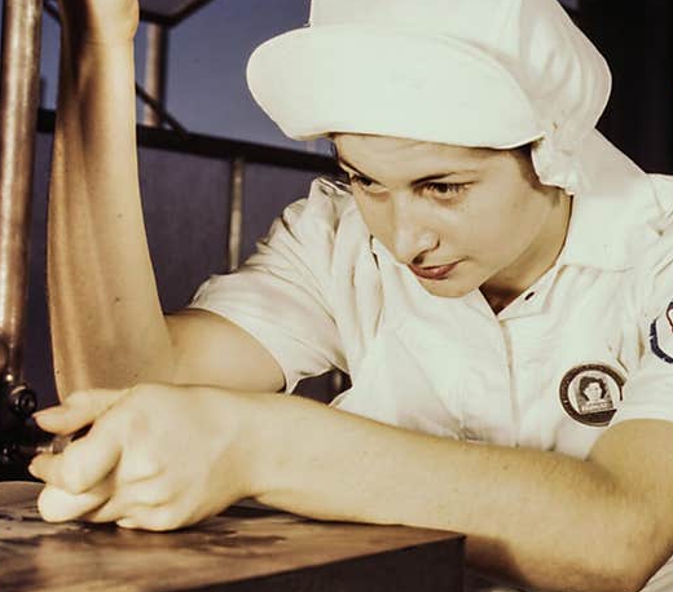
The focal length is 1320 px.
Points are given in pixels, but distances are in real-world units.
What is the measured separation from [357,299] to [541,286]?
0.78 ft

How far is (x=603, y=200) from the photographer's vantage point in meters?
1.38

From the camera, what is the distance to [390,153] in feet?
3.94

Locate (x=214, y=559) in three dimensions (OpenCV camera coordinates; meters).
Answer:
(-0.08, 0.17, 0.84)

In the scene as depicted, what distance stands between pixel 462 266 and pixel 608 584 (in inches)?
13.6

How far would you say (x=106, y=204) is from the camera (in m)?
1.30

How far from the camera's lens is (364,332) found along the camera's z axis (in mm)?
1529

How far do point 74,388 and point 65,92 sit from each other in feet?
0.99

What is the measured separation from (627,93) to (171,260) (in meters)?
2.14

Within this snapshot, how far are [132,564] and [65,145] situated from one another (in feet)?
1.90

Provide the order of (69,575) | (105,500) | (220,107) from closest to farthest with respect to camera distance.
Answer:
(69,575) → (105,500) → (220,107)

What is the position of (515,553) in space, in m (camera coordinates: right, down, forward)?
(0.13, 0.19, 1.00)

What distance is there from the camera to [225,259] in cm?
278

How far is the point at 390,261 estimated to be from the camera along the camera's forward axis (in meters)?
1.50

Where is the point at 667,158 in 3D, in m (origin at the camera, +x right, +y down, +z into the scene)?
(1.06, -0.44, 4.25)

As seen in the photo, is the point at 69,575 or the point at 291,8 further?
the point at 291,8

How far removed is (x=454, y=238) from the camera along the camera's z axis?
4.03ft

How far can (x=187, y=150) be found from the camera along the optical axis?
2.68 meters

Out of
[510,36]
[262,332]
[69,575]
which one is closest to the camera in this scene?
[69,575]

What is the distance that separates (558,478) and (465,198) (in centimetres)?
31

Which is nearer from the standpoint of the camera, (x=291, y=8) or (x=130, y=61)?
(x=130, y=61)

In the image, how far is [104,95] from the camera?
49.7 inches

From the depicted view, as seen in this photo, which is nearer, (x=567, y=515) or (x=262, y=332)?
(x=567, y=515)
